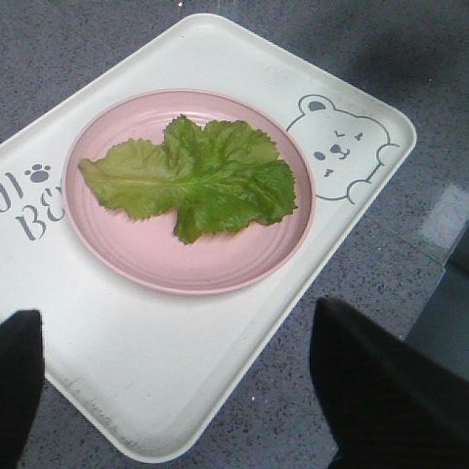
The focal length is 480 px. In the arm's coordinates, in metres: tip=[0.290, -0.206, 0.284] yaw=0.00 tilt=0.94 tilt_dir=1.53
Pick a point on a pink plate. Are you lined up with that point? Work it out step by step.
Pink plate: pixel (143, 251)
Where the gripper would land, going straight down: (145, 445)
Offset right in the picture: about -0.006 m
Offset up in the picture: about 0.136 m
Picture right, in the arm's axes = (cos(yaw), sin(yaw)) = (cos(0.00), sin(0.00)) = (1.000, 0.000)
Picture up, in the arm's axes = (-sin(yaw), cos(yaw)) = (0.000, 1.000)
Move = offset right * picture right + offset up * picture up = -0.006 * (1.000, 0.000) + 0.136 * (0.000, 1.000) = (-0.006, 0.136) m
New position = tip + move = (0.290, -0.206) + (-0.006, 0.136) = (0.284, -0.070) m
Length of the move = sqrt((-0.006)^2 + 0.136^2) = 0.136 m
Lined up (within 0.02 m)? 0.136 >= 0.02, so no
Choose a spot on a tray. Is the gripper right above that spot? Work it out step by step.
Tray: pixel (148, 361)
Where the gripper would land, going straight down: (145, 445)
Offset right in the picture: about 0.000 m
Offset up in the picture: about 0.051 m
Picture right, in the arm's axes = (cos(yaw), sin(yaw)) = (cos(0.00), sin(0.00)) = (1.000, 0.000)
Picture up, in the arm's axes = (-sin(yaw), cos(yaw)) = (0.000, 1.000)
Move = offset right * picture right + offset up * picture up = 0.000 * (1.000, 0.000) + 0.051 * (0.000, 1.000) = (0.000, 0.051) m
New position = tip + move = (0.290, -0.206) + (0.000, 0.051) = (0.290, -0.155) m
Length of the move = sqrt(0.000^2 + 0.051^2) = 0.051 m
Lined up (within 0.02 m)? 0.051 >= 0.02, so no
